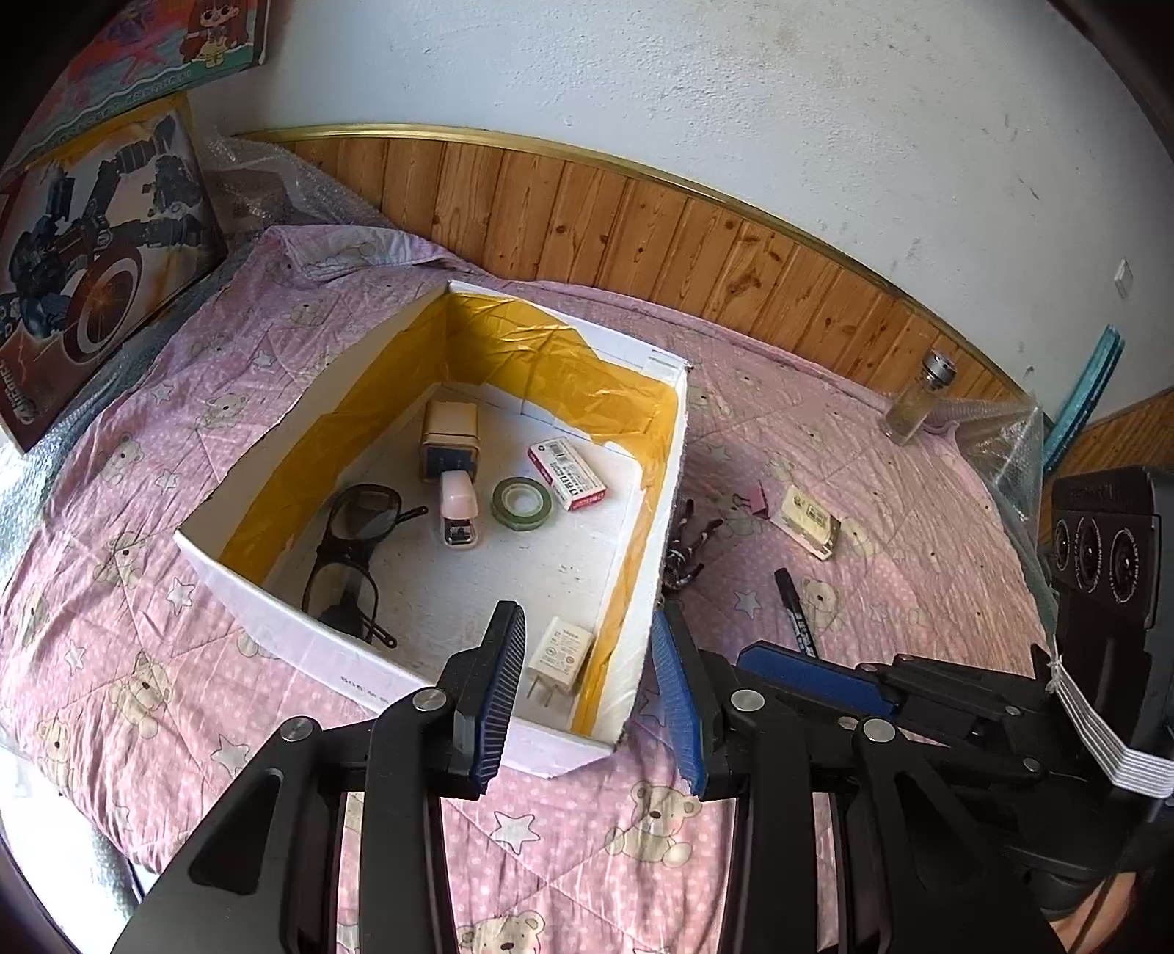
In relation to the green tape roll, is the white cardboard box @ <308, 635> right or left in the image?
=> Left.
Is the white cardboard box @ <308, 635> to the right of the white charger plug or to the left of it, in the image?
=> Left.
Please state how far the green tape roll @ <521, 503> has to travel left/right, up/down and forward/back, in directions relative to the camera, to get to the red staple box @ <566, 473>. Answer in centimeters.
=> Right by 3.6 cm, up by 2.5 cm and forward by 2.1 cm.
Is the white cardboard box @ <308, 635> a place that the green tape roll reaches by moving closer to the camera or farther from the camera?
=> Closer.
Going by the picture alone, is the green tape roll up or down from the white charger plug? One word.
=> Up.
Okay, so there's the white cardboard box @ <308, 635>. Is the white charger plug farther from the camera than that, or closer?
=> Farther.
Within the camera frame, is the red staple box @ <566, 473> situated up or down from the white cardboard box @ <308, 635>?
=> Up.
